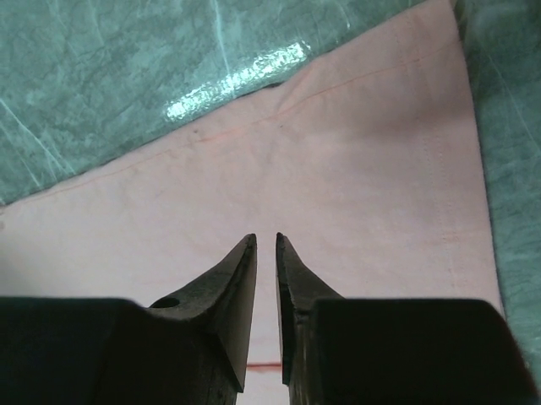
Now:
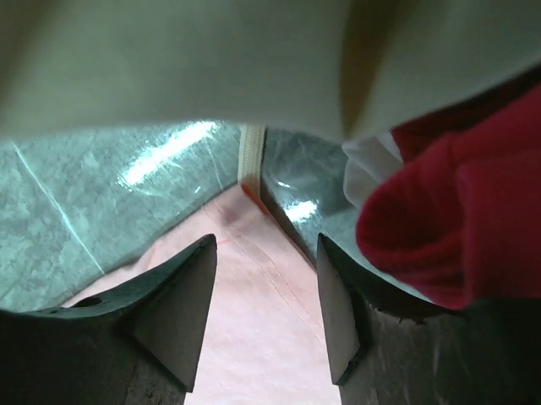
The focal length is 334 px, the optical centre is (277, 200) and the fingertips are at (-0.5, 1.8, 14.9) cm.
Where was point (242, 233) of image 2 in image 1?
[423, 57]
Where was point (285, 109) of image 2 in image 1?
out of view
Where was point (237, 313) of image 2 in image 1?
[367, 165]
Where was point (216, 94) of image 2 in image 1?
out of view
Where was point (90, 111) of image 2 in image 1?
out of view
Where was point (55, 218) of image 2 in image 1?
[207, 21]
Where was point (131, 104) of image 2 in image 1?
out of view
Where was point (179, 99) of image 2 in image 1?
out of view
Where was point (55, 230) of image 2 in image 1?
[201, 37]
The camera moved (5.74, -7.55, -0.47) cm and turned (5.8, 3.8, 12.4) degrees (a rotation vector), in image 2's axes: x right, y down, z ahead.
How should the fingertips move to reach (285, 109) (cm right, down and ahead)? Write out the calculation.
Match in image 1: out of view, so can't triangulate
Depth by eye ~ 13.3 cm
Right of the camera = (x - centre x) * depth / focal length = (285 - 277) * 13.3 / 334 = 0.3 cm
Down from the camera = (y - centre y) * depth / focal length = (109 - 200) * 13.3 / 334 = -3.6 cm
From the fingertips = (right, down, depth) - fingertips = (0.3, -3.6, 13.3) - (-0.5, 1.8, 14.9) = (0.8, -5.4, -1.6) cm
Between the fingers? no
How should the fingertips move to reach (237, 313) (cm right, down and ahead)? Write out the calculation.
Match in image 1: (367, 165)
Lens distortion: small
With the camera's turn undone = (367, 165) rotated by (-5.8, -3.8, -12.4) degrees = (337, 183)
Disparity in y = 183 - 313 = -130 px
Pixels from centre = 183 - 200 = -17 px
Depth = (focal length * move down - pixels from centre * move ahead) / disparity = (334 * (-7.55) - (-17) * (-0.47)) / (-130) = (-2521.7 - 7.99) / (-130) = -2529.69 / (-130) = 19.5 cm
Right of the camera = (x - centre x) * depth / focal length = (237 - 277) * 19.5 / 334 = -2.3 cm
Down from the camera = (y - centre y) * depth / focal length = (313 - 200) * 19.5 / 334 = 6.6 cm
From the fingertips = (right, down, depth) - fingertips = (-2.3, 6.6, 19.5) - (-0.5, 1.8, 14.9) = (-1.8, 4.8, 4.6) cm
Between the fingers? no
